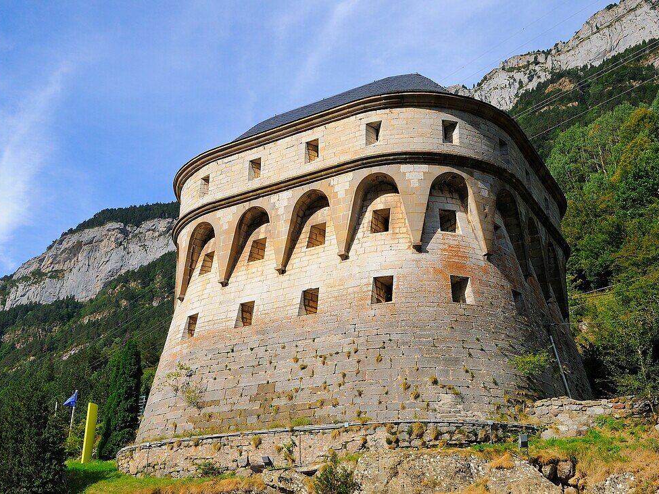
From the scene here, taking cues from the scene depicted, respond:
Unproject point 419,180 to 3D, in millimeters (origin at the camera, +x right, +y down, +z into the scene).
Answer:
(3267, -2435, 23806)

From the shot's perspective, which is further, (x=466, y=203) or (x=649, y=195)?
(x=649, y=195)

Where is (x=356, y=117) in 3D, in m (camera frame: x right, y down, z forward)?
(1.06, -5.08, 25.57)

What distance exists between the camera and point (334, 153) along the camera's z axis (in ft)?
83.3

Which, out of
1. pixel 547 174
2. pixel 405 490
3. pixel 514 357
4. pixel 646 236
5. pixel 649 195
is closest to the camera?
pixel 405 490

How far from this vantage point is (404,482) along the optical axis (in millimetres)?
16627

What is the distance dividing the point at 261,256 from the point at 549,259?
43.7 ft

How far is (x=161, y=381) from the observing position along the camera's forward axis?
25.3 metres

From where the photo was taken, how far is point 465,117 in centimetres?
2549

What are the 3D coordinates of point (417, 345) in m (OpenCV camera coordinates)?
(2.79, 3.13, 20.77)

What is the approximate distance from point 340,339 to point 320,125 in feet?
30.5

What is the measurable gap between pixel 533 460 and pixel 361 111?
567 inches

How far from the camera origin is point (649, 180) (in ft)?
172

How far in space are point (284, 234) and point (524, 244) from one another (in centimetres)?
952

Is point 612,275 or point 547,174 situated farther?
point 612,275

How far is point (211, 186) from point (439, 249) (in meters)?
10.9

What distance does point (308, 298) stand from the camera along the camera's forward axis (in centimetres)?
2407

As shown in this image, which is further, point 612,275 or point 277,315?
point 612,275

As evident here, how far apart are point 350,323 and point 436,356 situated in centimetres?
312

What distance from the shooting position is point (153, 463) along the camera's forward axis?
2192 cm

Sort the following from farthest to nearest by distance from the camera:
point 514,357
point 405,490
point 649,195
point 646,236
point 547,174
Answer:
point 649,195
point 646,236
point 547,174
point 514,357
point 405,490

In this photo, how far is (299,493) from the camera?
17.6 metres

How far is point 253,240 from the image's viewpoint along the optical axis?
87.8 ft
